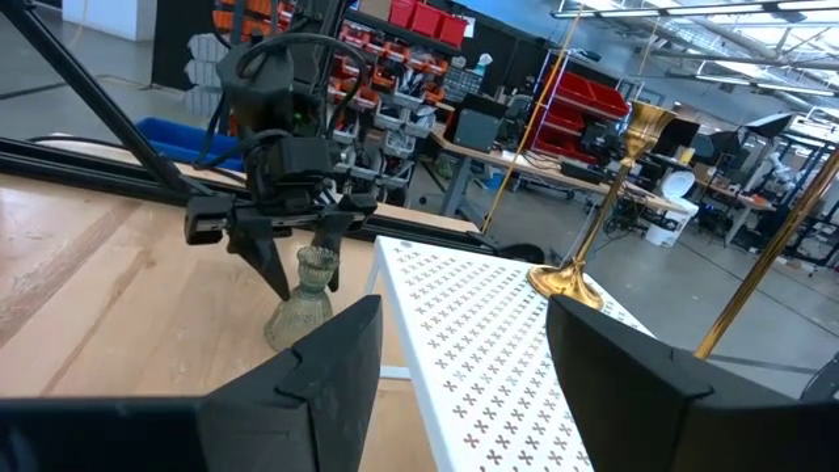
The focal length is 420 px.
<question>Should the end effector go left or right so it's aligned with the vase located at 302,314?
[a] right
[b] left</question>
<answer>b</answer>
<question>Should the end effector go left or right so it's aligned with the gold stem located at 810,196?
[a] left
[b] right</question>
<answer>b</answer>
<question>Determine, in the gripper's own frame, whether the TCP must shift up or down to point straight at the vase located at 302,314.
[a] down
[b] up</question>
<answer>a</answer>
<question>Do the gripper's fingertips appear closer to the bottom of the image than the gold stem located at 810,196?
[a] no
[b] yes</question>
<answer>b</answer>
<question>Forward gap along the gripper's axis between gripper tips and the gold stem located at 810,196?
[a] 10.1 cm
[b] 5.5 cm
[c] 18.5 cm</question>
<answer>a</answer>
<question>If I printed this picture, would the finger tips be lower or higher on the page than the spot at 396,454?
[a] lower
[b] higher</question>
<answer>b</answer>
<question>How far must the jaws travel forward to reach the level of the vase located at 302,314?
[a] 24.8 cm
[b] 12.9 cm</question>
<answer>a</answer>
